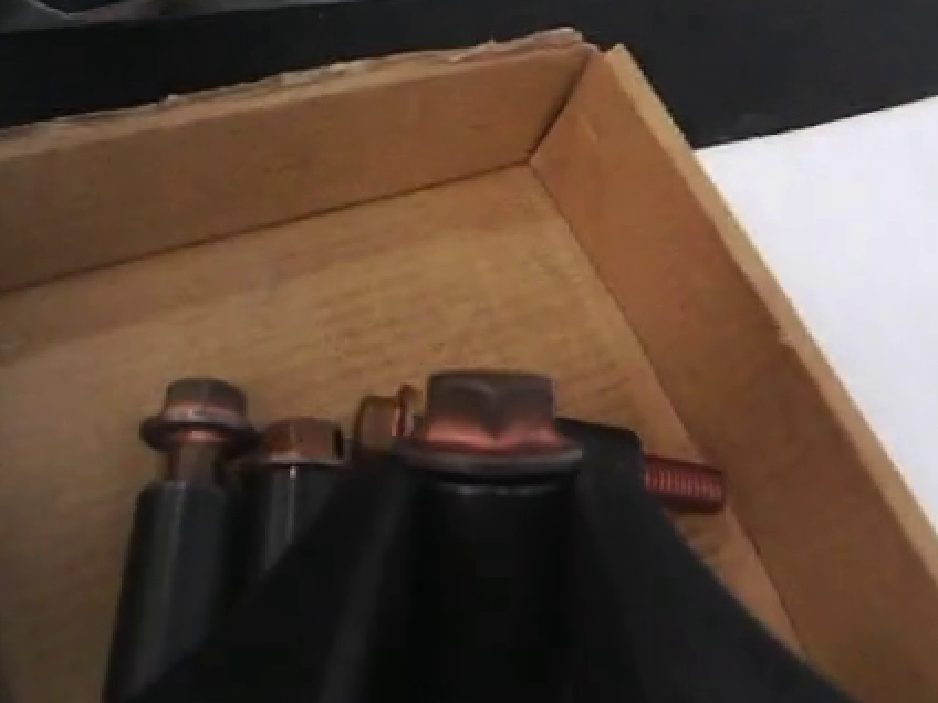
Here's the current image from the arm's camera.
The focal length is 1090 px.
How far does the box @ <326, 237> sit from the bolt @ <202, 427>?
59 mm
